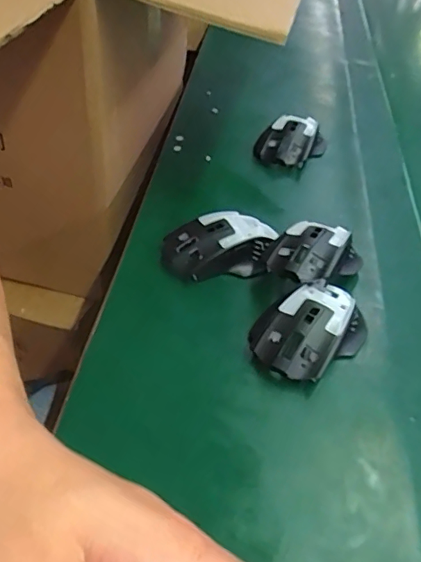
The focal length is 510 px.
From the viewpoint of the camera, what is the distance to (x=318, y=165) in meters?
0.64

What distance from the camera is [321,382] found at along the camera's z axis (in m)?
0.40

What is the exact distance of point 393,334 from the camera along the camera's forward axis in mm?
455

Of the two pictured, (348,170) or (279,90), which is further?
(279,90)

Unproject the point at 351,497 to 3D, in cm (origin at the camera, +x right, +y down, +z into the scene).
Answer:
(9.2, 14.2, 33.8)

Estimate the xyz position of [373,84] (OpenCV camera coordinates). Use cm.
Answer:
(25.5, -30.8, 82.2)

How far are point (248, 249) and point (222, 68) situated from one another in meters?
0.50

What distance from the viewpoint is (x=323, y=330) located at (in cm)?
40.2

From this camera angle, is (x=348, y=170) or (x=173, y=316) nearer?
(x=173, y=316)

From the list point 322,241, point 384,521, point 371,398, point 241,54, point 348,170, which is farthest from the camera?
point 241,54

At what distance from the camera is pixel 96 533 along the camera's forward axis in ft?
0.51

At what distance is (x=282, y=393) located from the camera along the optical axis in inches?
15.67

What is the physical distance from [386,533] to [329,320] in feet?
0.50

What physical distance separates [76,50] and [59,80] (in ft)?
0.13

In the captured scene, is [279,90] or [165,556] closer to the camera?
[165,556]

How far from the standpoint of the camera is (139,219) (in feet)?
1.85

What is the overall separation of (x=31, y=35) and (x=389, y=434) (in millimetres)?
474

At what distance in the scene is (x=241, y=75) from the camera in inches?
32.57

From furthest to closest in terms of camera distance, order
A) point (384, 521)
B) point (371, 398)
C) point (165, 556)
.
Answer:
point (371, 398) → point (384, 521) → point (165, 556)

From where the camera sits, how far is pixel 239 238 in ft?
1.55

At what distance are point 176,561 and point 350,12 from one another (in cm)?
127.2

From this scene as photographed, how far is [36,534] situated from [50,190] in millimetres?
500

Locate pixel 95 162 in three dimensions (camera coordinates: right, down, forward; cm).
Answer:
(-12.6, -13.0, 56.1)
